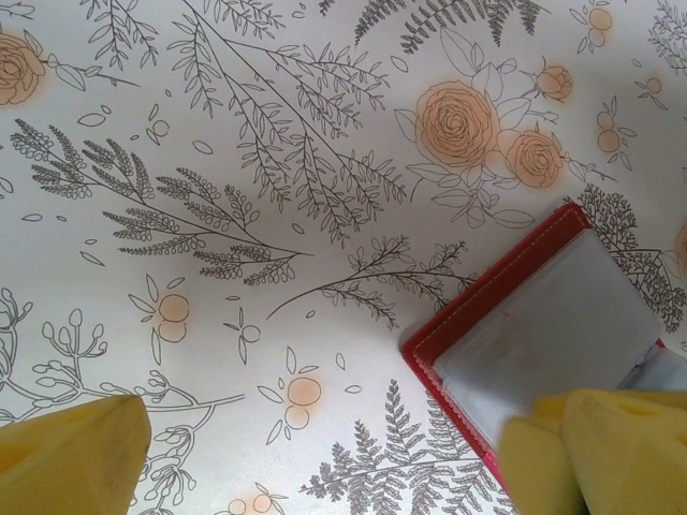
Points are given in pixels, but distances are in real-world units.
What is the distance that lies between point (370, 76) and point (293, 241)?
0.08m

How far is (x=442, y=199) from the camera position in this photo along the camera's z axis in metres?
0.18

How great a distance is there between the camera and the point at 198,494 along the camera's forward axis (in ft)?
0.49

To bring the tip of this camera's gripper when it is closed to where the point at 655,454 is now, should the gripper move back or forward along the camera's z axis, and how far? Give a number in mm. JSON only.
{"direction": "back", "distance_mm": 27}

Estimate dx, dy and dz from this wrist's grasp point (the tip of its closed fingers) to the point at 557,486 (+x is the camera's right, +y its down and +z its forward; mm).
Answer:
(48, 20, 4)

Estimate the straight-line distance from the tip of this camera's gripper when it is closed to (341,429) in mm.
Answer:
78

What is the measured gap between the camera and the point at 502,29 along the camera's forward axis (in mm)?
192

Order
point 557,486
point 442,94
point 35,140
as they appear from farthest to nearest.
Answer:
point 442,94
point 35,140
point 557,486

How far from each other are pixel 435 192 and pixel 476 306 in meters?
0.05

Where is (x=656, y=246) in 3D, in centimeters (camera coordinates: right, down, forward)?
(15.2, -0.6, 20.3)

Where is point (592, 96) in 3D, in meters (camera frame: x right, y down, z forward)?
(0.119, -0.079, 0.200)

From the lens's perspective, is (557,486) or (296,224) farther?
(296,224)

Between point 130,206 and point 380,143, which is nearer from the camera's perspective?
point 130,206

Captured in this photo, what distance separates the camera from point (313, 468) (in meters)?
0.16

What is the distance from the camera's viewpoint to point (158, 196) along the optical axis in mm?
155

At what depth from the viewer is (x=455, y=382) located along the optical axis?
16.7cm

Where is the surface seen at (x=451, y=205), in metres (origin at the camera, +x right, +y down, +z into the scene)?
(0.045, -0.023, 0.180)

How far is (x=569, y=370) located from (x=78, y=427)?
17.6cm

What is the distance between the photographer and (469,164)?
183 millimetres

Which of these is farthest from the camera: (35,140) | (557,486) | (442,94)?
(442,94)

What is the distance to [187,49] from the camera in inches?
6.31

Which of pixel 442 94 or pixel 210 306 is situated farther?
pixel 442 94

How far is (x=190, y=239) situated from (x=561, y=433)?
0.13m

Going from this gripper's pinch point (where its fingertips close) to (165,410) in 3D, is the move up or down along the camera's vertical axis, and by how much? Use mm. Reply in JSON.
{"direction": "down", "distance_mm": 21}

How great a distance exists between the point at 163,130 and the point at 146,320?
0.07 metres

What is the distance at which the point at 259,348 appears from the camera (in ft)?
0.52

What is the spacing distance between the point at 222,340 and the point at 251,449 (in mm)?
42
